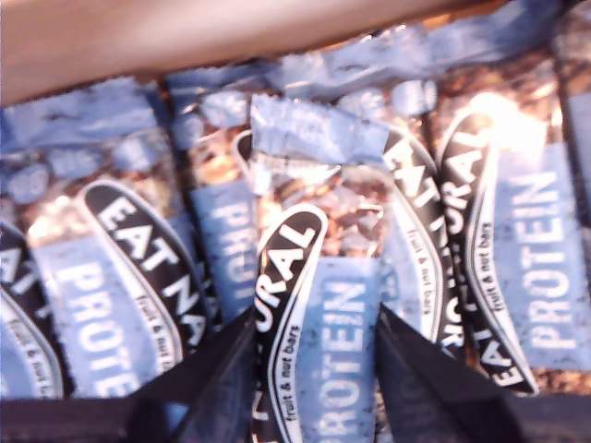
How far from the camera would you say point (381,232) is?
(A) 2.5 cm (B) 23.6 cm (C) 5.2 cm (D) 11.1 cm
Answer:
(D)
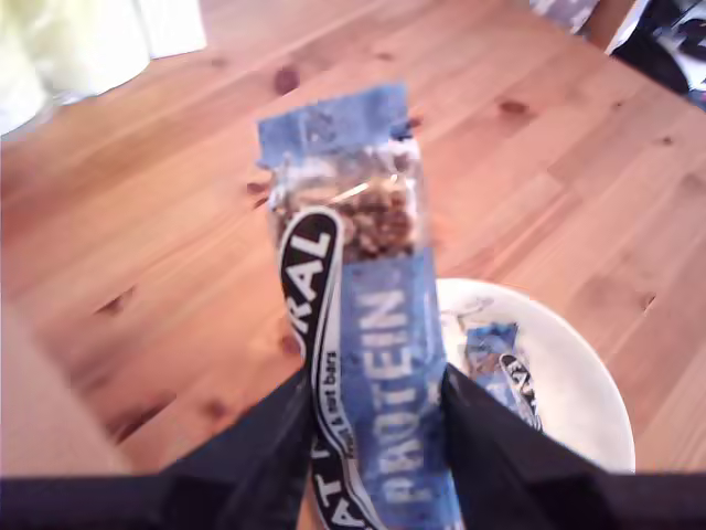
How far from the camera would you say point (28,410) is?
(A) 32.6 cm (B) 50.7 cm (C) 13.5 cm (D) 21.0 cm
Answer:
(A)
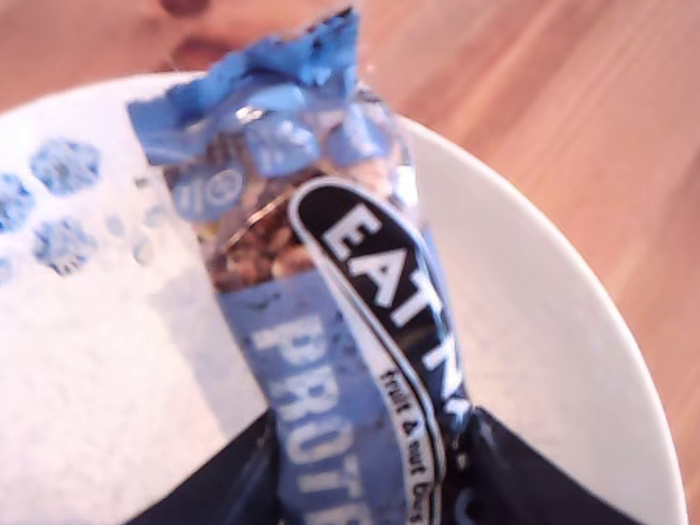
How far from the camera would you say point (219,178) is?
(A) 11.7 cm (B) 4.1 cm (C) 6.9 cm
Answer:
(A)
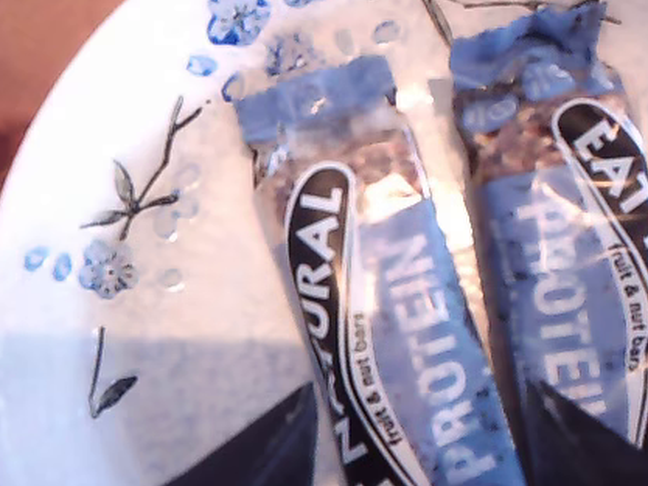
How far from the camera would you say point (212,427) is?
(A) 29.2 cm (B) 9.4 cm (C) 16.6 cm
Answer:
(C)
